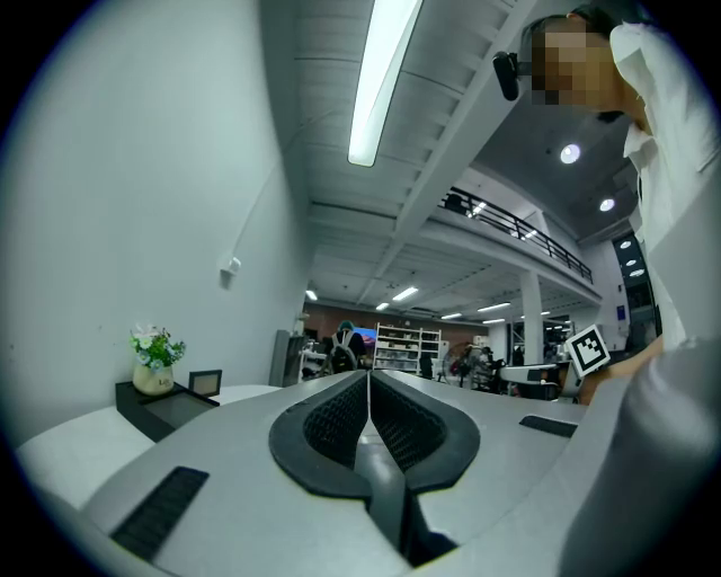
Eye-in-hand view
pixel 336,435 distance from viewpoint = 70 mm.
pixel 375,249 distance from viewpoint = 2907 mm.
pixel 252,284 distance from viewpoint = 1017 mm.
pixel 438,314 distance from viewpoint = 4652 mm.
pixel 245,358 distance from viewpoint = 990 mm.
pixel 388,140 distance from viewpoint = 1134 mm.
